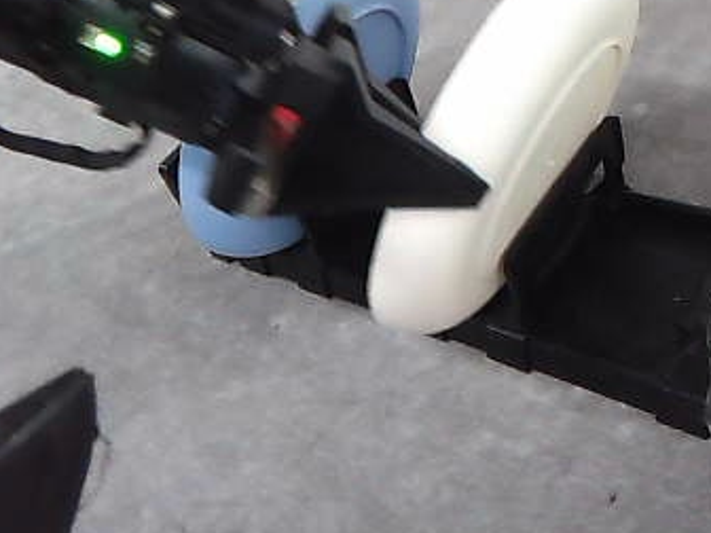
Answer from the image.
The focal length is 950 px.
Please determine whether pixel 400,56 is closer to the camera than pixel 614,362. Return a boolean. false
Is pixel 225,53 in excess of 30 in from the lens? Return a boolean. false
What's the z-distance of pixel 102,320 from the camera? around 23.5 in
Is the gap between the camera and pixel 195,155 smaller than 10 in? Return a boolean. false
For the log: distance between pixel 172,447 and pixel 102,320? around 4.8 in
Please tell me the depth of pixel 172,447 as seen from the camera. around 20.1 in
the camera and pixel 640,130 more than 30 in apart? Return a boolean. false
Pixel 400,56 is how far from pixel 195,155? around 5.8 in
